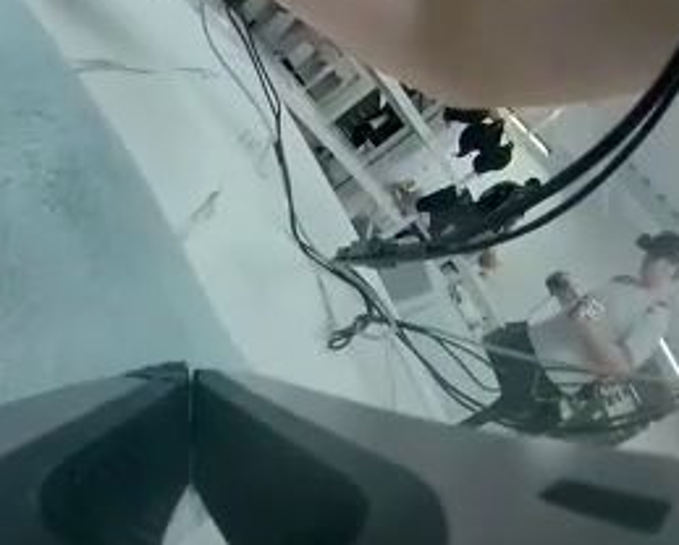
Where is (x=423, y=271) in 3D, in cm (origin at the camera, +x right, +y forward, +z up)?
(37.5, 188.1, 0.2)

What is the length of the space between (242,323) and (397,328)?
0.296m

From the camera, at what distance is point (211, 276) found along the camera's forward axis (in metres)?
0.213

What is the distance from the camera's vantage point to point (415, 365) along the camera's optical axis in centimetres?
49.0

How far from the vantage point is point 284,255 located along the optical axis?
1.037 feet

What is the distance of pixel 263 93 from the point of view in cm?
59.6

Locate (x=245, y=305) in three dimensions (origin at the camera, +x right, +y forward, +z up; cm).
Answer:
(-5.4, 23.1, -2.0)

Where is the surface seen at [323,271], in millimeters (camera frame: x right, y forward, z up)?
(-14, 373, 1)

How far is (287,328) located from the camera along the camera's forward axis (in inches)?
10.33

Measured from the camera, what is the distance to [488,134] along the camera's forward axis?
7.259ft

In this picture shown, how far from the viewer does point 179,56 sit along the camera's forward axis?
354 mm

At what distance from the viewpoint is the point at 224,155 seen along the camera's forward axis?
311mm

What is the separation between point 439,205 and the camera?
262.4 centimetres
